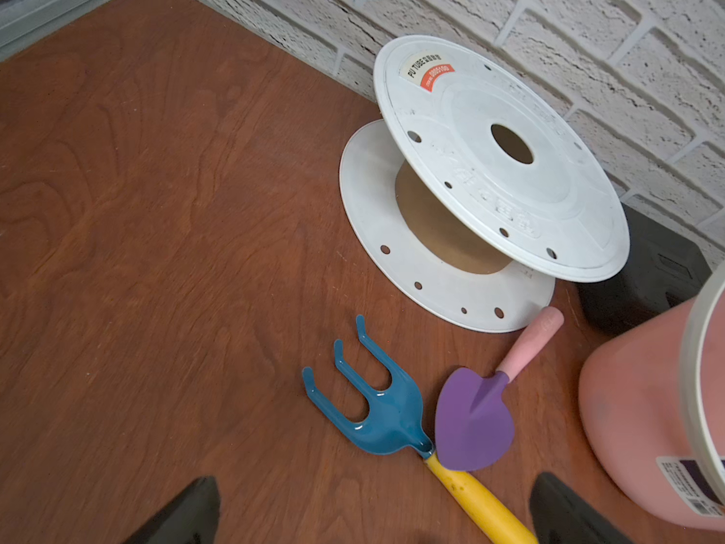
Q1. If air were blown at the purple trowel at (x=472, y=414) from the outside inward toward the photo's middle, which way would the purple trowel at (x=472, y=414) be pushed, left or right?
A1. left

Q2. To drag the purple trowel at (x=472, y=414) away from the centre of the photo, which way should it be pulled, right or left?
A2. right

